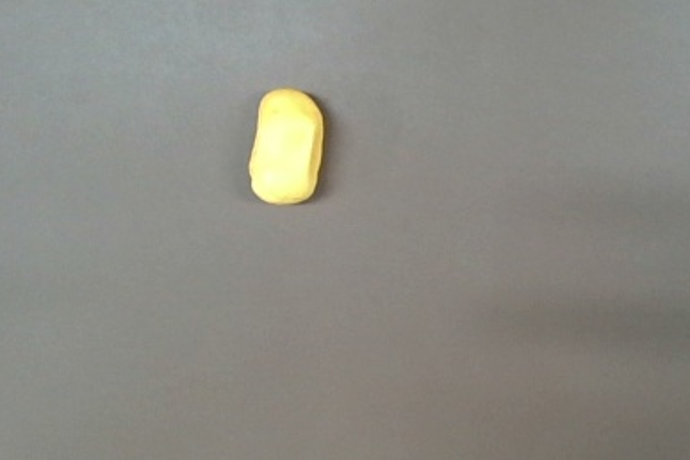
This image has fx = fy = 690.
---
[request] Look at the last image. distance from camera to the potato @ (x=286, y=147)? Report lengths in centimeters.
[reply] 54.3
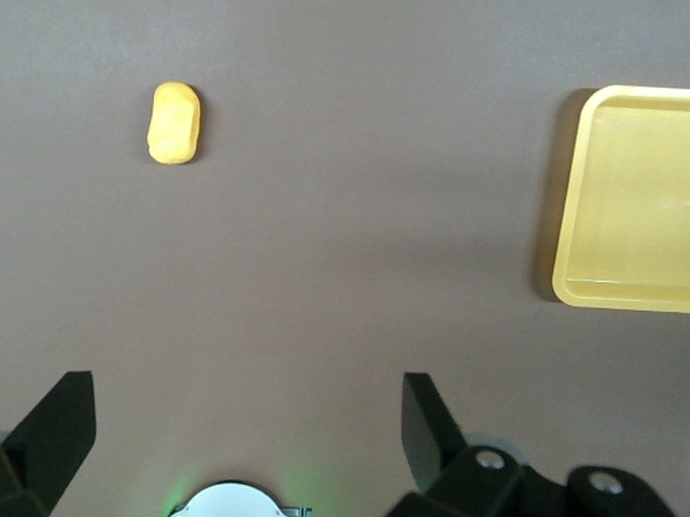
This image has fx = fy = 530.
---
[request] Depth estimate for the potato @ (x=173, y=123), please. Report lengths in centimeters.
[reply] 57.6
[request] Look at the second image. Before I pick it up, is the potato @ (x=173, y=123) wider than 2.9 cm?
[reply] yes
